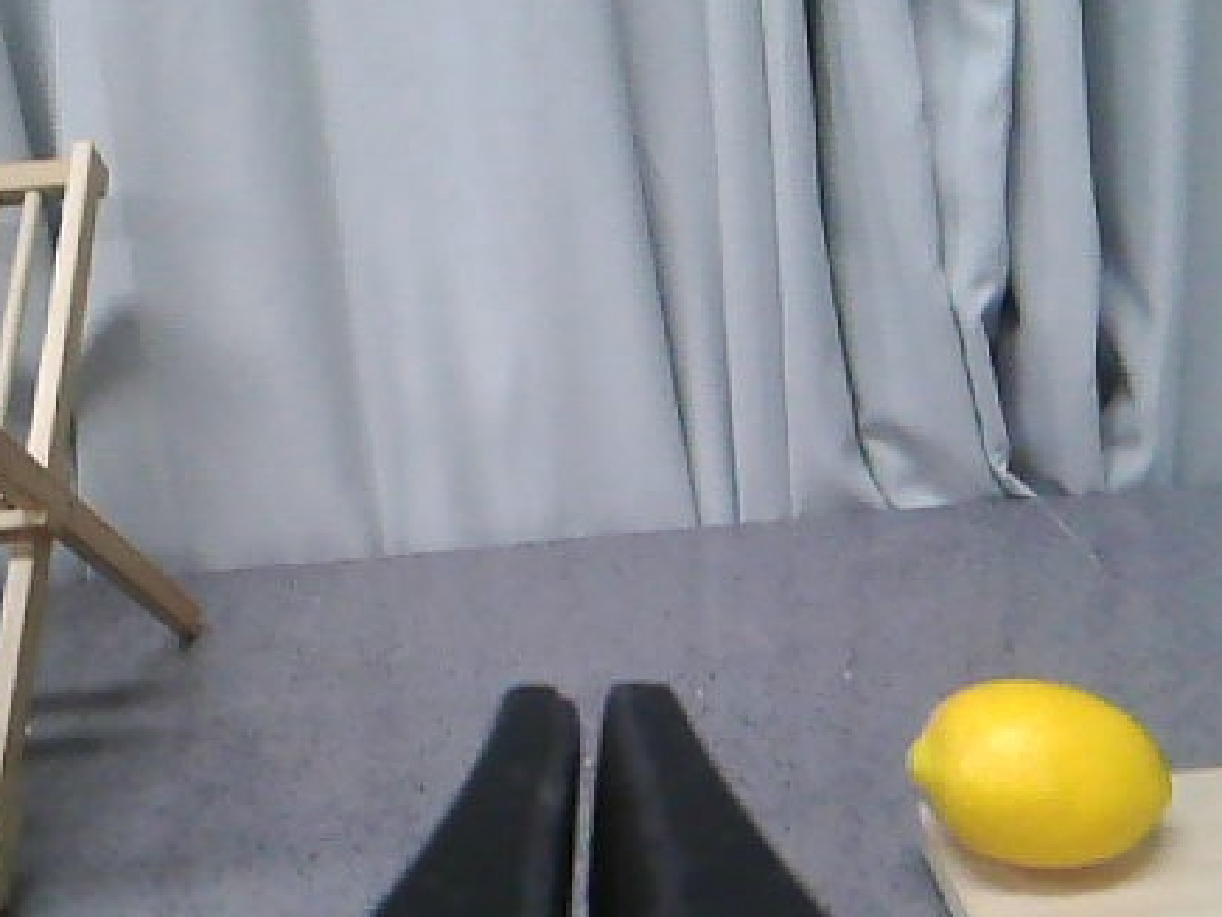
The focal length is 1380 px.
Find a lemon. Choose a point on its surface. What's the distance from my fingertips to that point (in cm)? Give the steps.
Where the fingertips would meet: pixel (585, 782), depth: about 11.6 cm
Lemon: pixel (1032, 769), depth: about 45.8 cm
Ahead = object depth - fingertip depth = 45.8 - 11.6 = 34.2 cm
Right of the fingertips: about 14.6 cm
Down from the fingertips: about 9.2 cm
Total distance = sqrt(ahead^2 + right^2 + down^2) = sqrt(34.2^2 + 14.6^2 + 9.2^2) = 38.3 cm
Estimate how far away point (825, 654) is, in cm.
68.3
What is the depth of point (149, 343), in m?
0.787
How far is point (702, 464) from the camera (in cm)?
84.3
